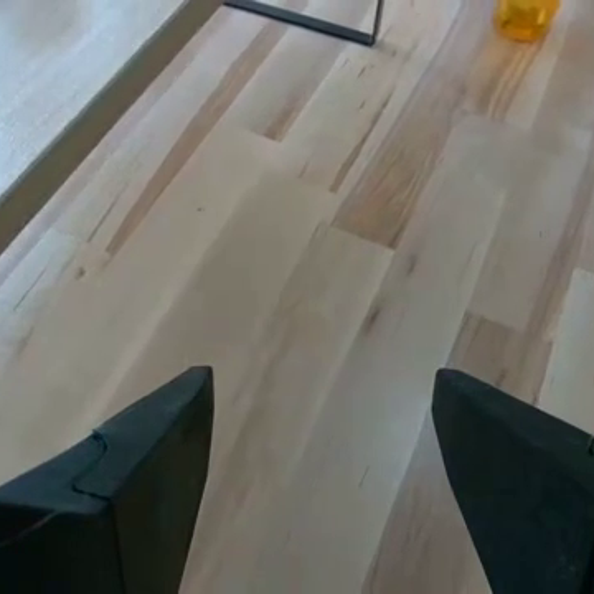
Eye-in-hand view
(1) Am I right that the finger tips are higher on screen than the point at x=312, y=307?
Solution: No.
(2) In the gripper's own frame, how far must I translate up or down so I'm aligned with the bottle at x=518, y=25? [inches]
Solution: In the end effector's frame, the vertical correction needed to align with the bottle at x=518, y=25 is 4.3 in up.
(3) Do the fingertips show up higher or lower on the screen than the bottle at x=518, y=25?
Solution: The fingertips are lower in the image.
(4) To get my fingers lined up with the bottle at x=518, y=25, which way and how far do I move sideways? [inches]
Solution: The TCP must translate sideways to align with the bottle at x=518, y=25, by 5.9 in to the right.
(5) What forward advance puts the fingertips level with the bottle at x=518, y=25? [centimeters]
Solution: In the gripper's forward direction, the gap from the tips to the bottle at x=518, y=25 measures 31.4 cm.
